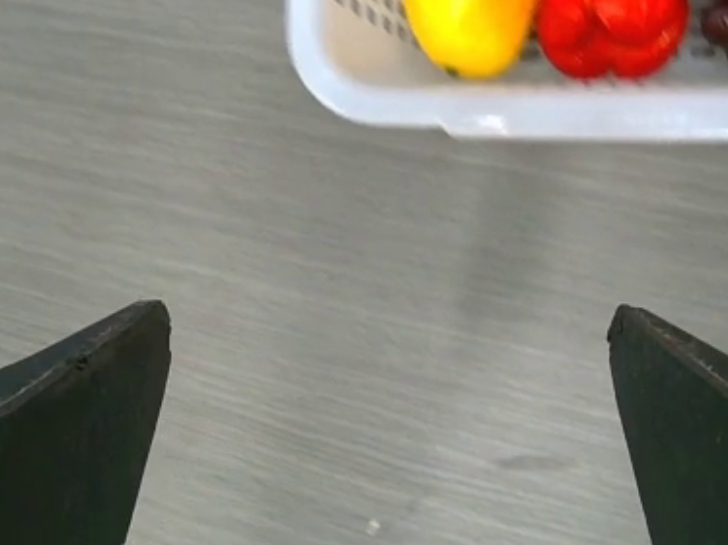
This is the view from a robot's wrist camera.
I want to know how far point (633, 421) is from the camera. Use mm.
133 mm.
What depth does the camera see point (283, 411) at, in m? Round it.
0.40 m.
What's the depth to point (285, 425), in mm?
399 mm.
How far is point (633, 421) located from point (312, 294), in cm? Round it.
27 cm.
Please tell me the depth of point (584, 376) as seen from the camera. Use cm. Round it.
36 cm.
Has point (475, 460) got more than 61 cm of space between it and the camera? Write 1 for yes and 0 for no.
0
